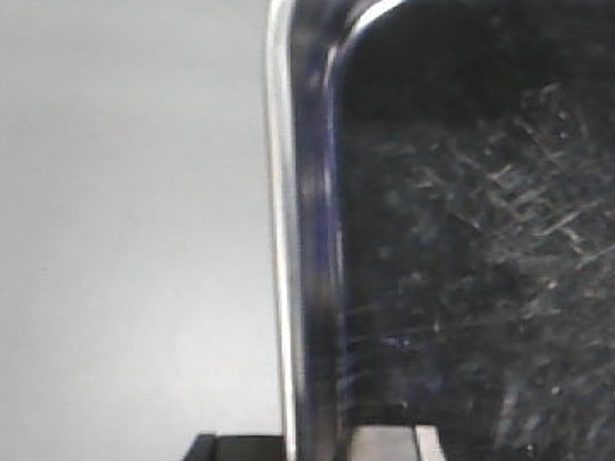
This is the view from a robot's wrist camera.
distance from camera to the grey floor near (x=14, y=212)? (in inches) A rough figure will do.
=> roughly 49in
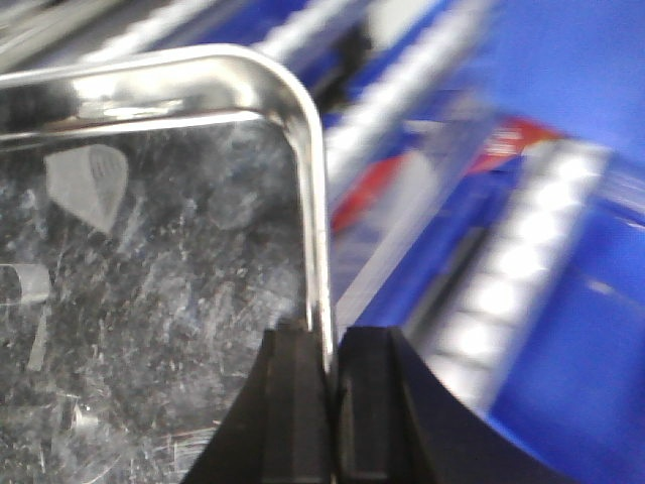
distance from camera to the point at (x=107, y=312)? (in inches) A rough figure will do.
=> roughly 6in
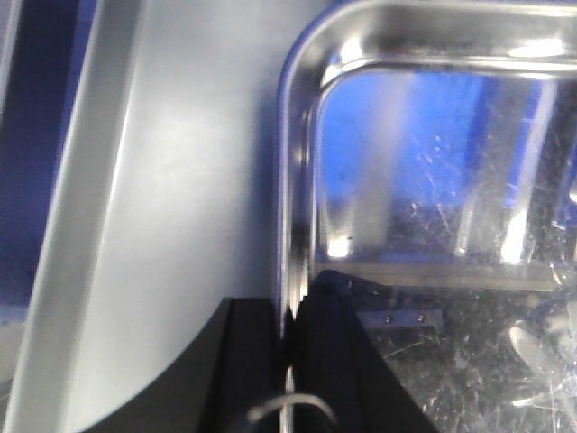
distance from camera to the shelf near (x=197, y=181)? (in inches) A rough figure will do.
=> roughly 6in
